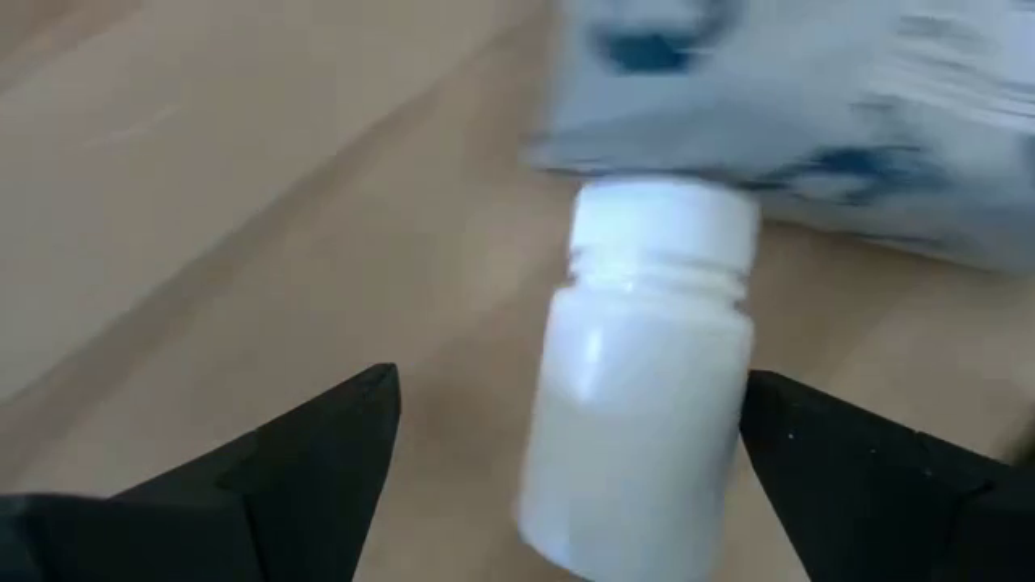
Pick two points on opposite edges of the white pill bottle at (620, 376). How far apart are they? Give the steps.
True size ≈ 3.8 cm
Endpoints: (541, 364), (742, 396)
Size in the image = √((742 - 541)² + (396 - 364)²) = 204 px
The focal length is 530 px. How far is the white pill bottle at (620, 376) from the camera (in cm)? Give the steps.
Distance = focal length · true size / size in the image = 530 · 3.8 / 204 = 9.9 cm
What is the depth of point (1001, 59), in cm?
9.2
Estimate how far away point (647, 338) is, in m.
0.091
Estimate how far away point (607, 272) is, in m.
0.095
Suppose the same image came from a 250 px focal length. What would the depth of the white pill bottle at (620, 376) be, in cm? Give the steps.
Distance = focal length · true size / size in the image = 250 · 3.8 / 204 = 4.7 cm
